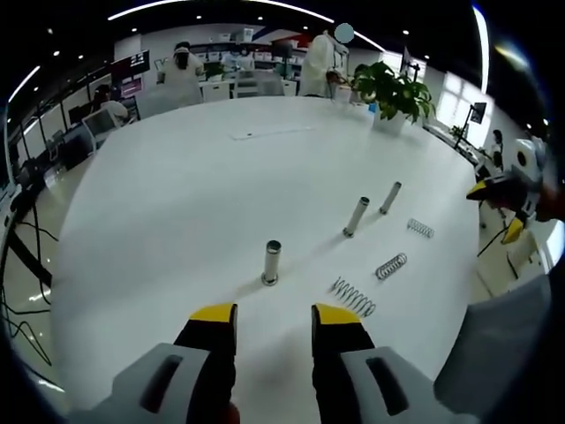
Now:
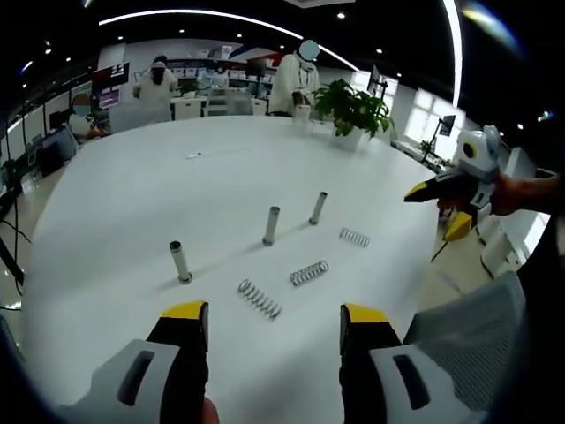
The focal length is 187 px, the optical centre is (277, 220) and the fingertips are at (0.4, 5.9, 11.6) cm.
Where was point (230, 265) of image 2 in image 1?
[317, 261]
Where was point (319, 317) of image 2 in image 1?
[404, 312]
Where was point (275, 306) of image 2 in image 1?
[368, 303]
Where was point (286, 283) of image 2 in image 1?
[372, 279]
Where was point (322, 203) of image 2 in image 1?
[396, 193]
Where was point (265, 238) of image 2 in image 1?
[347, 229]
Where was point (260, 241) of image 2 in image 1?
[341, 233]
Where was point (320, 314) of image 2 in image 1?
[405, 308]
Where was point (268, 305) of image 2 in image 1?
[362, 302]
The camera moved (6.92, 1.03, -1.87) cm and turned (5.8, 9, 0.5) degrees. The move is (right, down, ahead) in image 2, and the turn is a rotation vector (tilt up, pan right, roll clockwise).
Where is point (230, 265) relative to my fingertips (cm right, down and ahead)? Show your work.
In image 1: (317, 261)
Lens distortion: small
Without the rotation = (317, 261) rotated by (-5.8, -9, -0.5) degrees = (288, 280)
Shift in x = 288 - 230 = 58 px
Pixels from centre = 288 - 277 = 11 px
Depth = (focal length × move right - pixels from centre × move ahead) / shift = (187 × 6.92 - 11 × (-1.87)) / 58 = (1294.04 - (-20.57)) / 58 = 1314.61 / 58 = 22.7 cm
Right of the camera ≈ -5.9 cm
Down from the camera ≈ 5.7 cm
Offset = (right, down, depth) - fingertips = (-5.9, 5.7, 22.7) - (0.4, 5.9, 11.6) = (-6.3, -0.2, 11.1) cm
Would the fingertips close on that exact spot? no
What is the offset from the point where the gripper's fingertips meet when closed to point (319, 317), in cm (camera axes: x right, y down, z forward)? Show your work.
In image 1: (404, 312)
Lens distortion: too large to triangulate
Estimated depth ≈ 18.3 cm
Right of the camera ≈ 4.6 cm
Down from the camera ≈ 10.8 cm
Offset = (right, down, depth) - fingertips = (4.6, 10.8, 18.3) - (0.4, 5.9, 11.6) = (4.2, 4.9, 6.7) cm
Would the fingertips close on that exact spot? no
